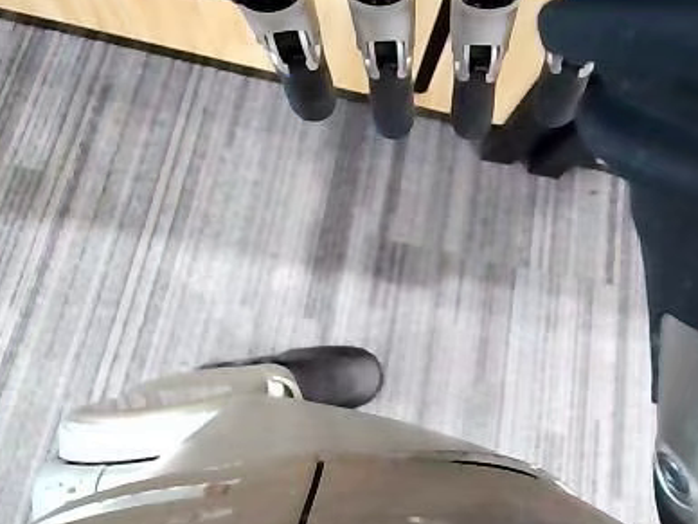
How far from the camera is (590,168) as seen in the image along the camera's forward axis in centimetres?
71.6

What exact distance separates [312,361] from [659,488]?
50.3cm

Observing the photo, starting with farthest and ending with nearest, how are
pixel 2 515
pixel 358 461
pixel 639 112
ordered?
pixel 2 515
pixel 358 461
pixel 639 112

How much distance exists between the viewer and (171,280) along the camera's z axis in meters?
0.652

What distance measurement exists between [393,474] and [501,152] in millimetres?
622

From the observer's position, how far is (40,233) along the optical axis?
0.662 m

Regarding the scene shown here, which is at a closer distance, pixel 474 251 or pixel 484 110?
pixel 484 110

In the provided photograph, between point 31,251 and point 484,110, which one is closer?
point 484,110

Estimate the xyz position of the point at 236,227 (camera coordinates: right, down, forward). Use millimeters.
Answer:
(-127, -40, 667)

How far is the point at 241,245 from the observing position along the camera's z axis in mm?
662

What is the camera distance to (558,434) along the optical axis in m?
0.631

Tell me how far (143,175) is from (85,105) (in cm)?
10.9

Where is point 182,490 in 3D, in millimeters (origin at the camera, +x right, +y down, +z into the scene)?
(-41, 59, 150)

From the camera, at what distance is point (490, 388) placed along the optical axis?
0.639m

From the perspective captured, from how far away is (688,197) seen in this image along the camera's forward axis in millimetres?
58

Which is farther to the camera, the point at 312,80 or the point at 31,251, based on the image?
the point at 31,251

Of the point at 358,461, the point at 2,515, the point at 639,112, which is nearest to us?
the point at 639,112

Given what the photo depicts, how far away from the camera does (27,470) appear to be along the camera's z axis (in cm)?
60.2

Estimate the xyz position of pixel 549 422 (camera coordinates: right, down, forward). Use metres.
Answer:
(0.244, 0.197, 0.634)

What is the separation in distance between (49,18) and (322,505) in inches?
30.11

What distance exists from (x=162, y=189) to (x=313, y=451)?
21.92 inches

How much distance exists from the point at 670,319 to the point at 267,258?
0.604 metres

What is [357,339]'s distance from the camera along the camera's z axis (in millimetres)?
643
